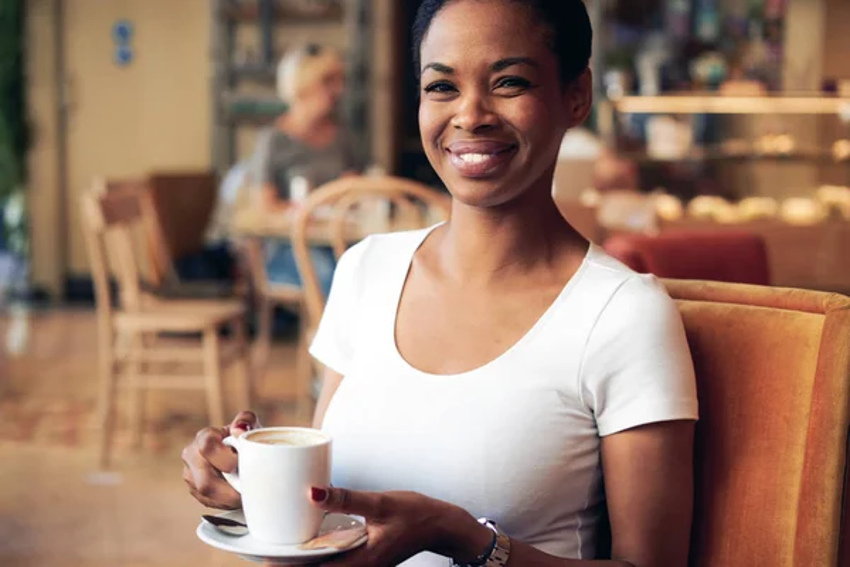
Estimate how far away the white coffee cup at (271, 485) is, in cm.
102.2
